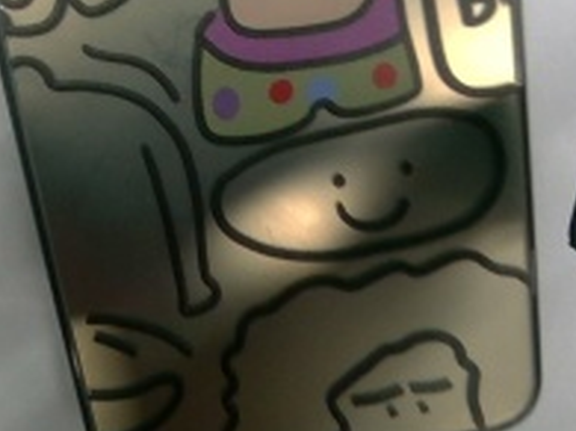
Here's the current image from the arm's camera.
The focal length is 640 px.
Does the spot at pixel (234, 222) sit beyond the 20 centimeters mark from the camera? Nope.
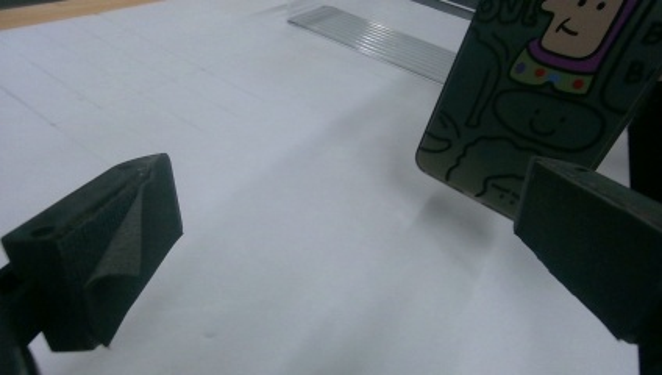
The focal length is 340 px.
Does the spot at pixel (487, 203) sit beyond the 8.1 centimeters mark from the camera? Yep.
